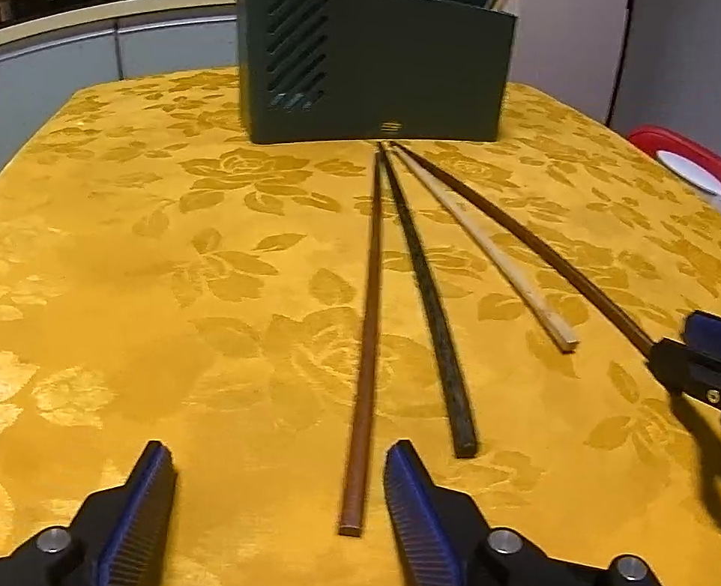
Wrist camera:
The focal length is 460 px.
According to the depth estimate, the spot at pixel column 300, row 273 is 0.193 m from the camera.
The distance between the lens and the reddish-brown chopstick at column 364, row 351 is 0.161 m.
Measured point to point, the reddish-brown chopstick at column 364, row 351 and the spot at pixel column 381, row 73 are 0.229 m apart.
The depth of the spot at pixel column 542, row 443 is 0.138 m.
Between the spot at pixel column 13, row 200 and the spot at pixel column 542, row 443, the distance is 0.315 m.
